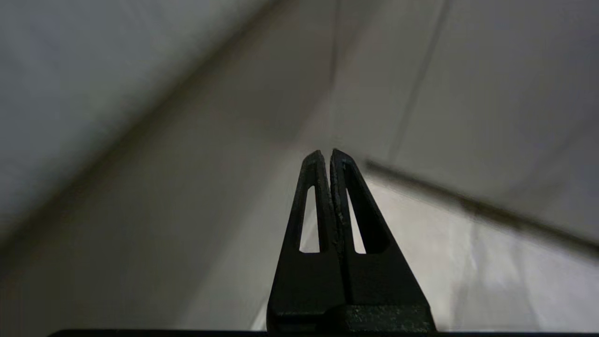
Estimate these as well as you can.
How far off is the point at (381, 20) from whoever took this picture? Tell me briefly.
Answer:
Estimated at 19.3 inches.
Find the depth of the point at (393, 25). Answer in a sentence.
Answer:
The camera is 21.8 inches from the point at (393, 25).
